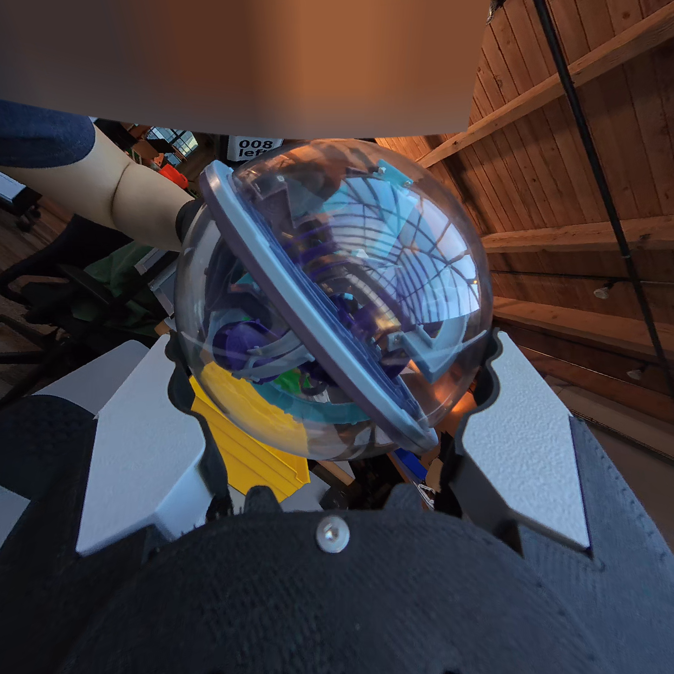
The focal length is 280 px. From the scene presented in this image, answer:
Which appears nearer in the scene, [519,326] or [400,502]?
[400,502]

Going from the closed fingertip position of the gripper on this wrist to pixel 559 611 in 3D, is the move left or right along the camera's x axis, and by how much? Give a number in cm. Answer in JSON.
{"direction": "right", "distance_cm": 3.4}

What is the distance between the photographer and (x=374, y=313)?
0.10 metres

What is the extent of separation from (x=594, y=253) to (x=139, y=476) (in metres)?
3.81

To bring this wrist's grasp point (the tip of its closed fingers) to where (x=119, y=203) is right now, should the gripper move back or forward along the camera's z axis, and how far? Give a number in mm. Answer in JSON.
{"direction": "forward", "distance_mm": 179}

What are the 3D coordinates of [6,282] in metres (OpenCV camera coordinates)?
(-1.127, -0.186, 0.965)

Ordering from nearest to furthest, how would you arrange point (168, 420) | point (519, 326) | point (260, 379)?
1. point (168, 420)
2. point (260, 379)
3. point (519, 326)

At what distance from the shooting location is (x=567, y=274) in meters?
3.18

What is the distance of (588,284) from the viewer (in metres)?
3.08

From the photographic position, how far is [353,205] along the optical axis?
10.1 centimetres

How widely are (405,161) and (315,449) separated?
0.12m

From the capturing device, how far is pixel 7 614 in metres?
0.04

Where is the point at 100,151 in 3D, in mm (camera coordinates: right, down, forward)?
(-256, -200, 306)

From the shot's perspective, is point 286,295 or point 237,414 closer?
point 286,295

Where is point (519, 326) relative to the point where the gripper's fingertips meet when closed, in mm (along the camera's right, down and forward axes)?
(3102, -157, 4646)

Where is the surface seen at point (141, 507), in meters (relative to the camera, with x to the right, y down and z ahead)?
(-0.040, 0.035, 0.058)

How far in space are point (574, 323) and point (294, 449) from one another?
432.2 cm

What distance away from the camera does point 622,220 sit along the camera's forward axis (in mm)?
2336

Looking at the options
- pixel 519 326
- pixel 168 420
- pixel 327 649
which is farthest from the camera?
pixel 519 326

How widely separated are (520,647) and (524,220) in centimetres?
391.0

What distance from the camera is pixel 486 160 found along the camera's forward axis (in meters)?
2.91

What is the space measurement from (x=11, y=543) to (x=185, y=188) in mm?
6072

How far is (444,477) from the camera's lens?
0.08m

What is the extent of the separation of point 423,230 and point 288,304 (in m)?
0.06

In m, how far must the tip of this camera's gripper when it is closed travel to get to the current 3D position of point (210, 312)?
0.07

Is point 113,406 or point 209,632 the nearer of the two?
point 209,632

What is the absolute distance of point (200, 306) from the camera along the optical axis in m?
0.11
